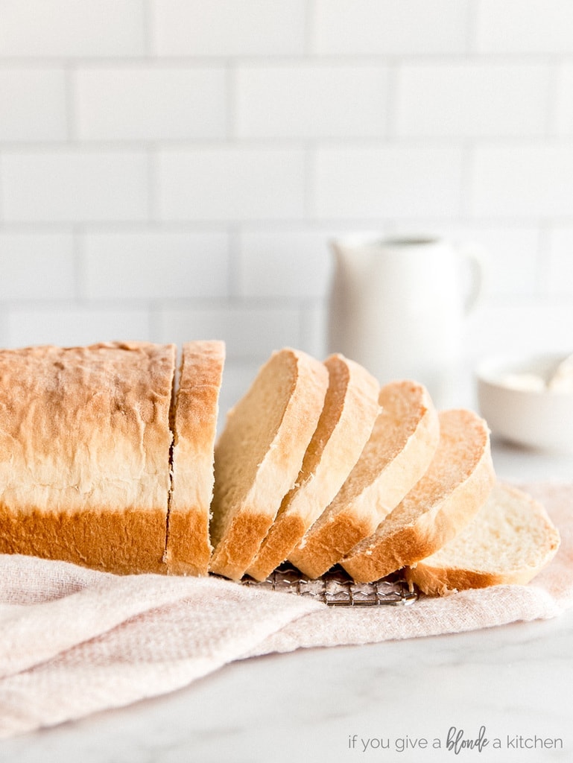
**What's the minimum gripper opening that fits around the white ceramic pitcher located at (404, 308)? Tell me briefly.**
4.3 in

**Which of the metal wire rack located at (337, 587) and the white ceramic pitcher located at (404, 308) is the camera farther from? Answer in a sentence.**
The more distant is the white ceramic pitcher.

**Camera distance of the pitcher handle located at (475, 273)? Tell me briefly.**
Looks like 34.4 in.

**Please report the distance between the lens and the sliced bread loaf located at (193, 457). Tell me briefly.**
Roughly 24.6 in.

